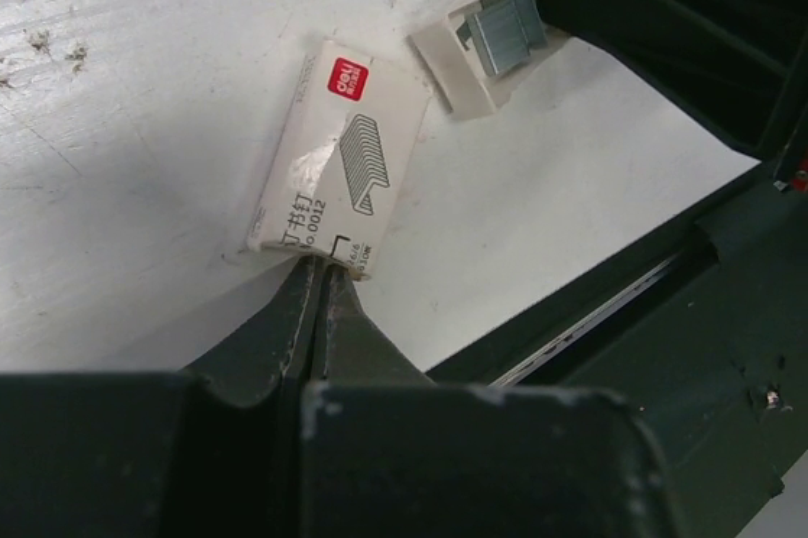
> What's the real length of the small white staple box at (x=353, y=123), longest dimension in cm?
4.8 cm.
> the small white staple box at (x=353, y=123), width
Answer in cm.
3.1 cm.
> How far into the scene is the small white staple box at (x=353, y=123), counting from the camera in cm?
13.5 cm.
